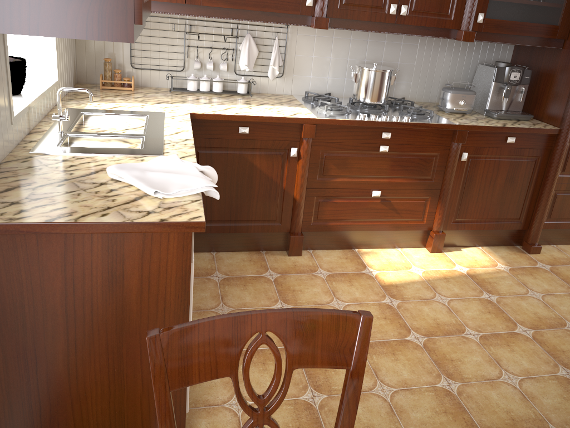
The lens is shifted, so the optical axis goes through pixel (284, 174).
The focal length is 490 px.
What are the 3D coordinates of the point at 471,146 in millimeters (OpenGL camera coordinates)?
(1088, 165, -2868)

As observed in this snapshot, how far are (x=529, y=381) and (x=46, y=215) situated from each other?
6.38ft

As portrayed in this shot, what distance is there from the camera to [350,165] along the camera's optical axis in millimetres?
2746

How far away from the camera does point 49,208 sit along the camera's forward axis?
1286 mm

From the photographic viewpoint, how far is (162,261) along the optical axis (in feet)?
4.34

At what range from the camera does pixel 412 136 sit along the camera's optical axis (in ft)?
9.06

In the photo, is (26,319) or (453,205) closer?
(26,319)

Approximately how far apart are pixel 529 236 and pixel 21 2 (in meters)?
3.09

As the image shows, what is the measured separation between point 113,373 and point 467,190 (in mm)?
2282

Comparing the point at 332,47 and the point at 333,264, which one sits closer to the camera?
the point at 333,264

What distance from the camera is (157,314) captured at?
1376 mm

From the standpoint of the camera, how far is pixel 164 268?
1.33 metres

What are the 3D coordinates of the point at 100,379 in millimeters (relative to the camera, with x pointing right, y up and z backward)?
(-529, -588, -1411)

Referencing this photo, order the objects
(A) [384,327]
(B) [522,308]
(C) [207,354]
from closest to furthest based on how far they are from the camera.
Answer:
(C) [207,354] < (A) [384,327] < (B) [522,308]

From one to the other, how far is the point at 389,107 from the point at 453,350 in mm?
1455

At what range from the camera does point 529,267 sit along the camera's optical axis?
2.97m

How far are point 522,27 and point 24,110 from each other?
2.58 m

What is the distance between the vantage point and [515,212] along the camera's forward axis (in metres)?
3.11

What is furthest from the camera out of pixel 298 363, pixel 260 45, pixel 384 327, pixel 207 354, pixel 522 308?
pixel 260 45

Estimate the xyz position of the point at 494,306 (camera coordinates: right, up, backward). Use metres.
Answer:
(1.08, -0.68, -2.53)

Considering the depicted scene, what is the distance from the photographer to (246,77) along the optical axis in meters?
3.03

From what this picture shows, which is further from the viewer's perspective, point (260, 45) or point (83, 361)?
point (260, 45)

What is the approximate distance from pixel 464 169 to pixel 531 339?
3.34 feet
